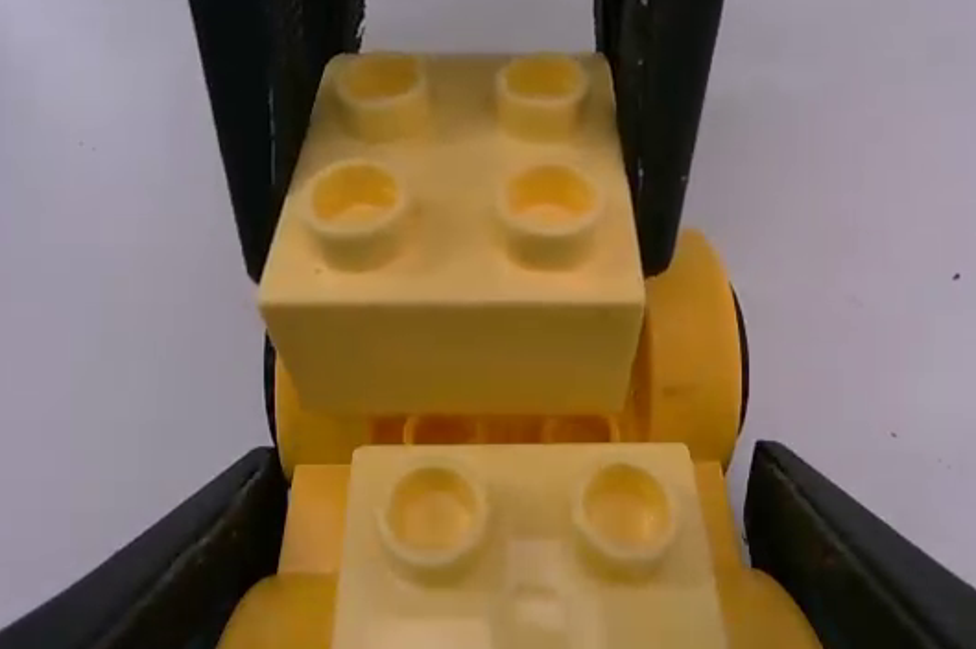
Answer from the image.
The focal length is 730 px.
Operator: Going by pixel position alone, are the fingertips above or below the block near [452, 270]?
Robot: below
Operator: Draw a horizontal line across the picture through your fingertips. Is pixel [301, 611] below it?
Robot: yes
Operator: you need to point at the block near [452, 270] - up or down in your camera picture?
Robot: up
